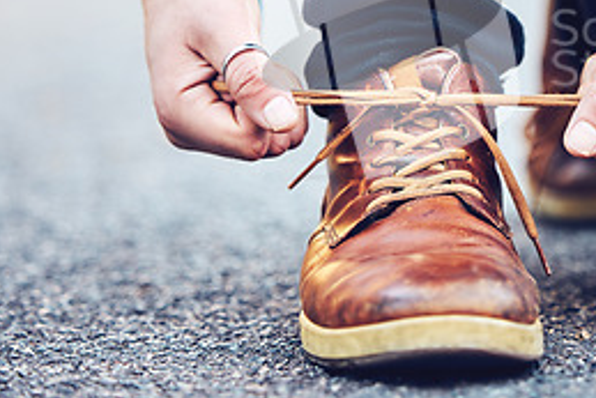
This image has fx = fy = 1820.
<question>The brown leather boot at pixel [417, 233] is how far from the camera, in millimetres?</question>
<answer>843 millimetres</answer>
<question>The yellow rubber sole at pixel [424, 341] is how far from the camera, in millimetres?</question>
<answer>801 millimetres</answer>
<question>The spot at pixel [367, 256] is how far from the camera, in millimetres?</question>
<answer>838 millimetres</answer>
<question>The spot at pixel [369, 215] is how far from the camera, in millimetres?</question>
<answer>862 millimetres</answer>
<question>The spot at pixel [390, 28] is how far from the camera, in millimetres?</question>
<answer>891 millimetres</answer>
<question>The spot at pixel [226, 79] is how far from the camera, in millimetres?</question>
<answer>849 millimetres</answer>
